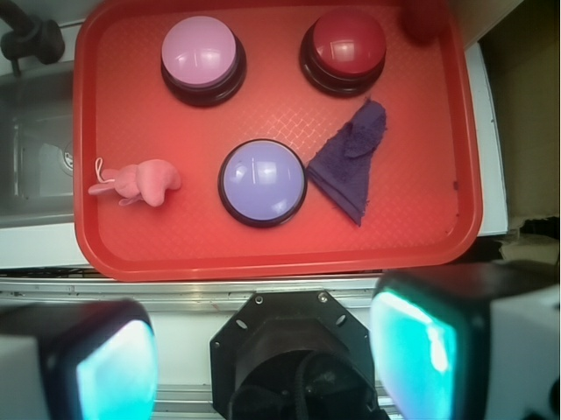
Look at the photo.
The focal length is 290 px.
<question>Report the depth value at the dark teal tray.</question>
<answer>No dark teal tray in this image</answer>
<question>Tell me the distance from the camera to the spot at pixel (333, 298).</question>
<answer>27.6 cm</answer>
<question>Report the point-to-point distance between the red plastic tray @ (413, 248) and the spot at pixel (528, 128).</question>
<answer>16.9 cm</answer>
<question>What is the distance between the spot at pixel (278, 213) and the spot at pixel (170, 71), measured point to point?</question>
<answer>16.8 cm</answer>
